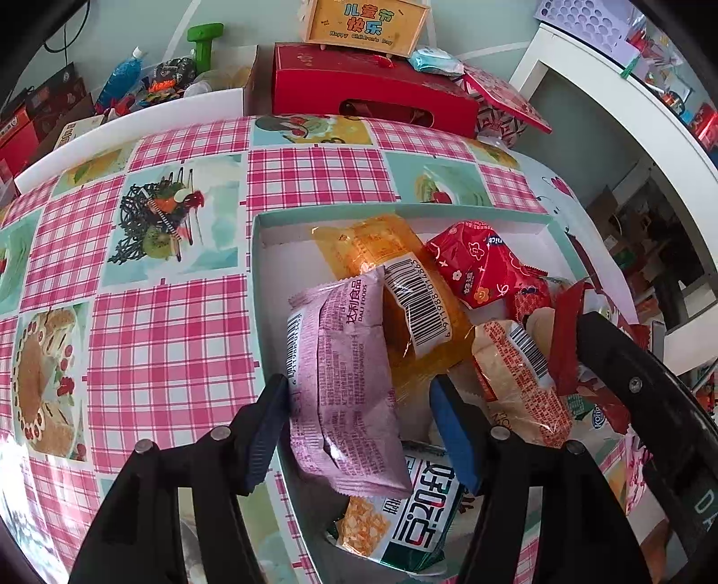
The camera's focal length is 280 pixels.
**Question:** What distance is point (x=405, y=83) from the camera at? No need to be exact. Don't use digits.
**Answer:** Twelve inches

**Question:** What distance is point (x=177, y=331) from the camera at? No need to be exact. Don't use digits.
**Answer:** Six inches

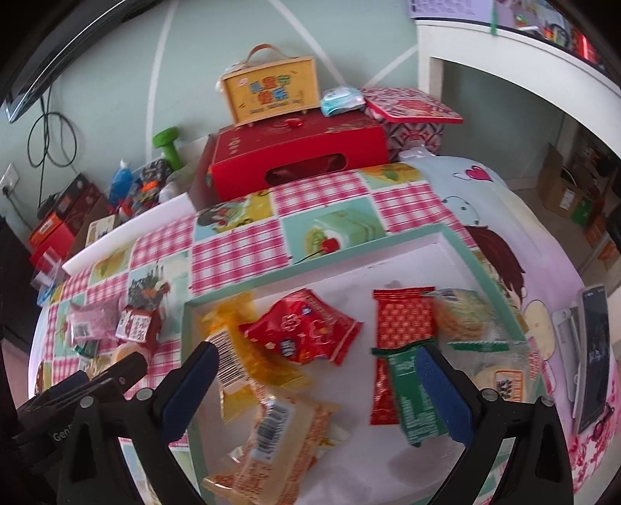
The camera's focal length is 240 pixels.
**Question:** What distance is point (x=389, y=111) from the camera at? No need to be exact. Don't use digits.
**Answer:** Fifteen inches

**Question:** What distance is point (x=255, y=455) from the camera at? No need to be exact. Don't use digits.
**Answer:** Four inches

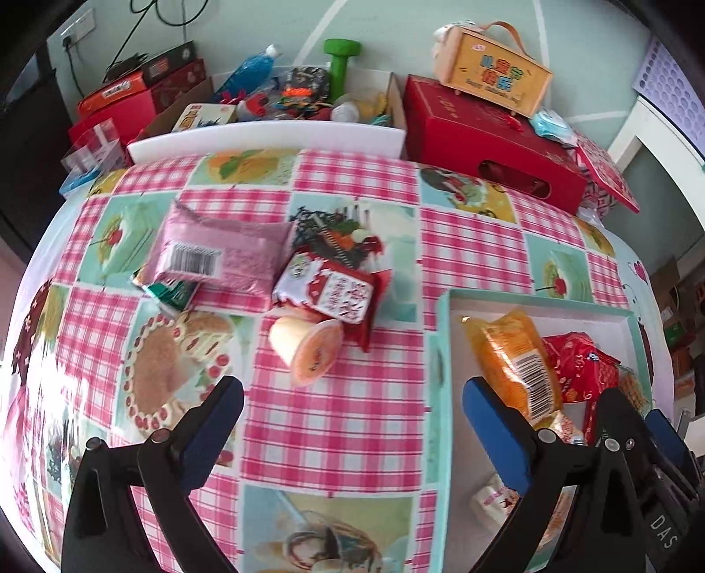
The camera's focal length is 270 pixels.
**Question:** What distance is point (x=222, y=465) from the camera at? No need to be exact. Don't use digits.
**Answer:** Six inches

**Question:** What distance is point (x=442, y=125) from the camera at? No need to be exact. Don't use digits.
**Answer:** Twelve inches

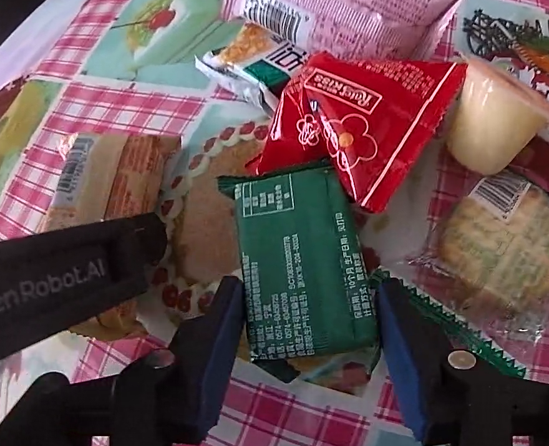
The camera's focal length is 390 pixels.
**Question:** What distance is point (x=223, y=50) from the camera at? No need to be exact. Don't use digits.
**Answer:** Seven inches

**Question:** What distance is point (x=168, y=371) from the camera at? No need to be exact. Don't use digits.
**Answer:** Three inches

